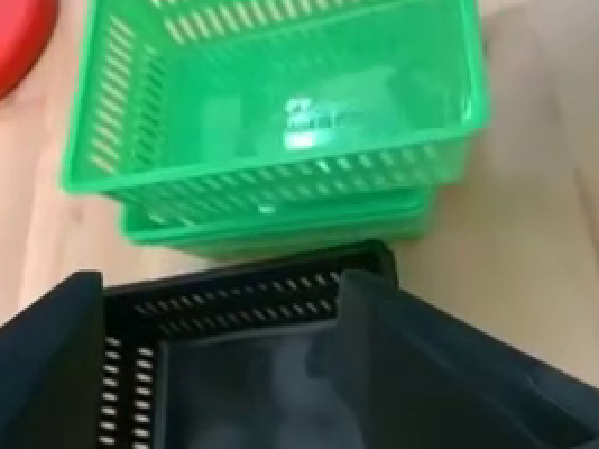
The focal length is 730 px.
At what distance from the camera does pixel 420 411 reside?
0.084 m

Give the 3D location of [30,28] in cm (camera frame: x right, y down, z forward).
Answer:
(-21.3, -15.6, 54.3)

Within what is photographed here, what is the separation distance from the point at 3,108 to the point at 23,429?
546 millimetres

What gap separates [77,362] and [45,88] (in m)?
0.506

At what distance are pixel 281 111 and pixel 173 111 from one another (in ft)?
0.193

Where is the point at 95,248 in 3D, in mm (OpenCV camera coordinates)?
(-132, 16, 458)

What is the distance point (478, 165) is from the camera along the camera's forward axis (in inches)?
14.95

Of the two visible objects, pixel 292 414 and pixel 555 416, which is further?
pixel 292 414

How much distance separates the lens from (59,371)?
2.84 inches

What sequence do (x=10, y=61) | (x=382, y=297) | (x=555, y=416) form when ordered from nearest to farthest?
(x=555, y=416), (x=382, y=297), (x=10, y=61)

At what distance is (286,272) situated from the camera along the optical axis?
337mm

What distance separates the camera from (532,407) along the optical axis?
0.070m

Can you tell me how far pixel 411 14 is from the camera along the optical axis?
35.0cm

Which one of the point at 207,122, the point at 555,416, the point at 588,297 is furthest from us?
the point at 207,122

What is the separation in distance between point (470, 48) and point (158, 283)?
0.177 m

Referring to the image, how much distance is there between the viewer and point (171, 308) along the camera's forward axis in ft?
1.192

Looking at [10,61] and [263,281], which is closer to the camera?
[263,281]

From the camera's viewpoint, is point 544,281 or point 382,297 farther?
point 544,281

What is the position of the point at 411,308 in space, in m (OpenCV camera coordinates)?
(0.013, 0.010, 0.094)

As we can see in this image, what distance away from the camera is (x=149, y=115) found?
0.363 metres

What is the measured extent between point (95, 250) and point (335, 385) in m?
0.185

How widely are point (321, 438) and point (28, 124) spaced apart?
331 millimetres

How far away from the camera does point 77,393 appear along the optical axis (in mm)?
81
